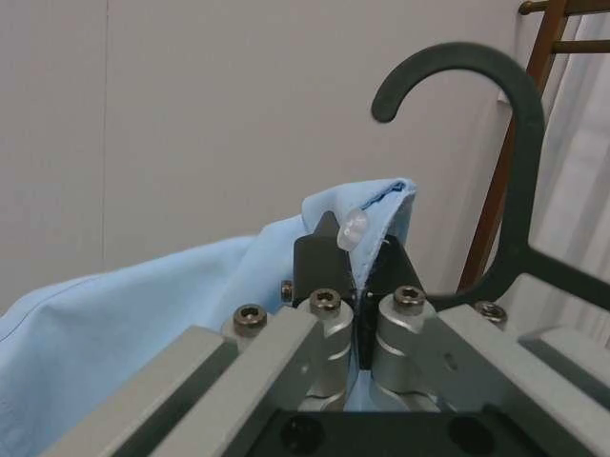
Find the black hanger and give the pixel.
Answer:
[523, 170]

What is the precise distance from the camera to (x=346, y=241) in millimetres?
156
